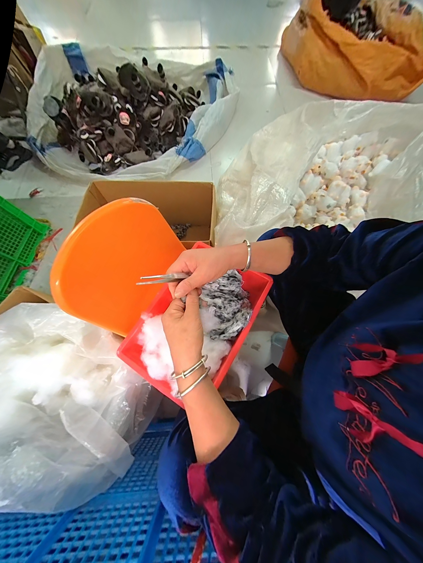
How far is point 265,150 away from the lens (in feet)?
2.699

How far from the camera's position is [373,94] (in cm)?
131.2

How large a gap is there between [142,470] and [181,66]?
79.60 inches

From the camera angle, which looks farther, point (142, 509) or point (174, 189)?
point (174, 189)

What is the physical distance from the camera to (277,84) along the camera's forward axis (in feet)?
4.492

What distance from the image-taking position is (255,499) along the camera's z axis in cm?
21.0

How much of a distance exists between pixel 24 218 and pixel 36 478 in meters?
1.012

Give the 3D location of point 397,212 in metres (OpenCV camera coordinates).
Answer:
(0.886, -0.330, 0.856)

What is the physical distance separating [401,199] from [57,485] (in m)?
1.474

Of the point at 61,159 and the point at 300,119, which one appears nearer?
the point at 300,119

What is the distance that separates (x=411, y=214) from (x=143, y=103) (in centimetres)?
153.3

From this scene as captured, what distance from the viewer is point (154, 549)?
11.20 inches

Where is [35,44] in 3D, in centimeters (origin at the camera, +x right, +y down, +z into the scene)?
(-111.8, -150.3, 113.9)

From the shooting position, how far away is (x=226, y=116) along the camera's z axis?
1.161m

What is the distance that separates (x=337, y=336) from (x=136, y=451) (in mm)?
664

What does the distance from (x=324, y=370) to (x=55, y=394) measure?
618 millimetres

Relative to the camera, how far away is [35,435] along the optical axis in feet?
1.199

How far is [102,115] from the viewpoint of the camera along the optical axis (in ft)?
3.227

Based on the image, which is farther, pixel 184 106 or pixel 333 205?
pixel 184 106

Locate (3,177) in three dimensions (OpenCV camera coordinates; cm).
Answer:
(-125.3, -63.1, 108.3)

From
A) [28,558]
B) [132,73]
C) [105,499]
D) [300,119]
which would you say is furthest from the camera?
[132,73]

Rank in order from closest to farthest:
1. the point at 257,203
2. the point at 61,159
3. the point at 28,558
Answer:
the point at 28,558
the point at 257,203
the point at 61,159

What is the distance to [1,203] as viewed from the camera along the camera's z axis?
2.482 ft
